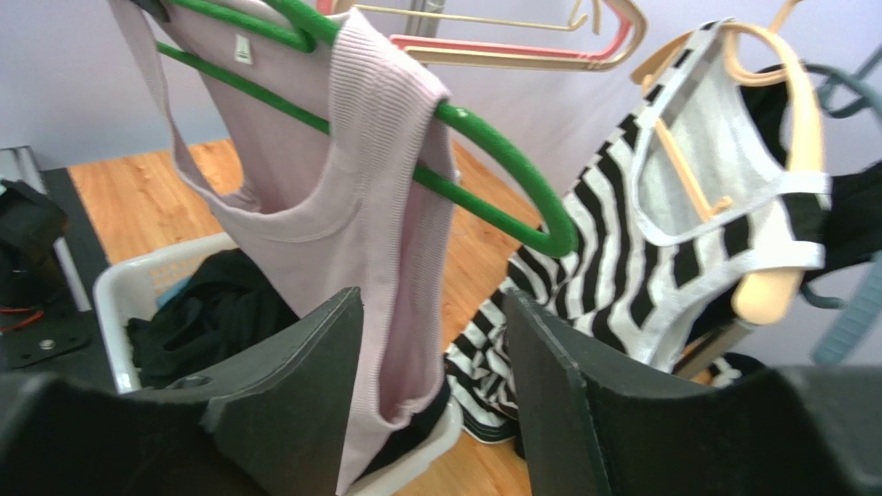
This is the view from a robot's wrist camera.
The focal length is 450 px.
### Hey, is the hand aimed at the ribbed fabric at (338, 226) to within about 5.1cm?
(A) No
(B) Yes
A

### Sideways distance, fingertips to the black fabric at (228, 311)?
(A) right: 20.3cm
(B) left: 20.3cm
B

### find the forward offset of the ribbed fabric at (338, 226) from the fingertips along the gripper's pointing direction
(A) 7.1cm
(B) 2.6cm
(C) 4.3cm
A

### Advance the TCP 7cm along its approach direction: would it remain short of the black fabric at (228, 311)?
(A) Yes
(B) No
A

